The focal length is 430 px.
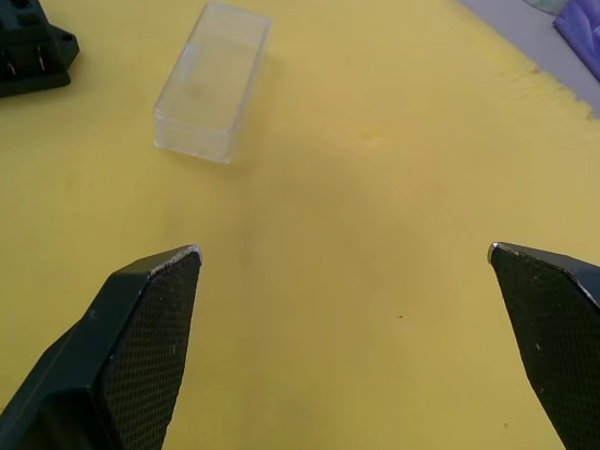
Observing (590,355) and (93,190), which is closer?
(590,355)

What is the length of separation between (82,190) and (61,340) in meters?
0.127

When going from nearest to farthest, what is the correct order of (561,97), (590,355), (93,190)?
1. (590,355)
2. (93,190)
3. (561,97)

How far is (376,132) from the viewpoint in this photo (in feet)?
0.758

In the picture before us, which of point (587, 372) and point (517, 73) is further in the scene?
point (517, 73)

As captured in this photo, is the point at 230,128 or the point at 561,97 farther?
the point at 561,97

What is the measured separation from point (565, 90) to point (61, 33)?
32.5cm

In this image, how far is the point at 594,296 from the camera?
0.067m

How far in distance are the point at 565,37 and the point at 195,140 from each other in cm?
35.4

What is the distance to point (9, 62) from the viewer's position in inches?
7.11

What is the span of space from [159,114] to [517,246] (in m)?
0.148

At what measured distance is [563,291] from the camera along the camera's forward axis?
73 mm

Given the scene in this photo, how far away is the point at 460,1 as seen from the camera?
354 millimetres

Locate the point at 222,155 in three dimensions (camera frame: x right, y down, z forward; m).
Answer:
(-0.035, -0.031, 0.193)

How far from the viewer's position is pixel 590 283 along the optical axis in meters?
0.070

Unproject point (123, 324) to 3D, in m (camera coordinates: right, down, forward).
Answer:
(-0.026, 0.015, 0.064)

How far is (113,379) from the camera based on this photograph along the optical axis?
60 mm

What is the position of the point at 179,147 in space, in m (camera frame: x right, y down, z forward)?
(-0.054, -0.035, 0.192)

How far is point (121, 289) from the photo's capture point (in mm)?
71

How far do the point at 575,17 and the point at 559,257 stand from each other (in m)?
0.377

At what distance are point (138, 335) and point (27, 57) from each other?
17.2 centimetres

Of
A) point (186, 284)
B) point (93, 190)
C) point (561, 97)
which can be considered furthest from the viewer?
point (561, 97)

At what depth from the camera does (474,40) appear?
0.319m
